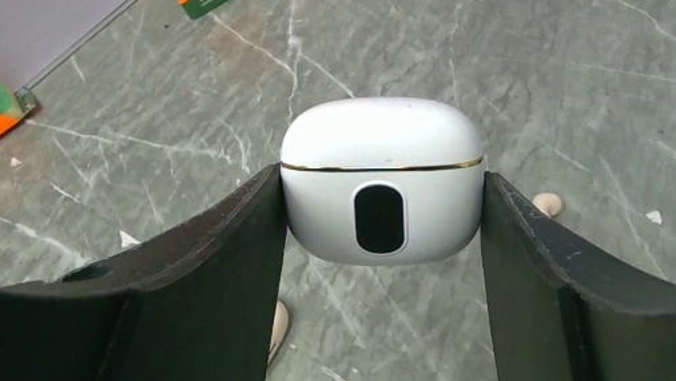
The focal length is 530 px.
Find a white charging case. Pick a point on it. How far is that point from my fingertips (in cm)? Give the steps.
Where the fingertips would meet: pixel (388, 183), depth ~ 14.9 cm
White charging case: pixel (380, 171), depth ~ 12.8 cm
Forward = object depth - fingertip depth = 12.8 - 14.9 = -2.1 cm
Right of the fingertips ~ -0.1 cm
Down from the fingertips ~ -0.5 cm
Distance = sqrt(forward**2 + right**2 + down**2) = sqrt((-2.1)**2 + (-0.1)**2 + (-0.5)**2) = 2.2 cm
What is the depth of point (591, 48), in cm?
42.4
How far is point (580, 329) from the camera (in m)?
0.062
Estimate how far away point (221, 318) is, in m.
0.091
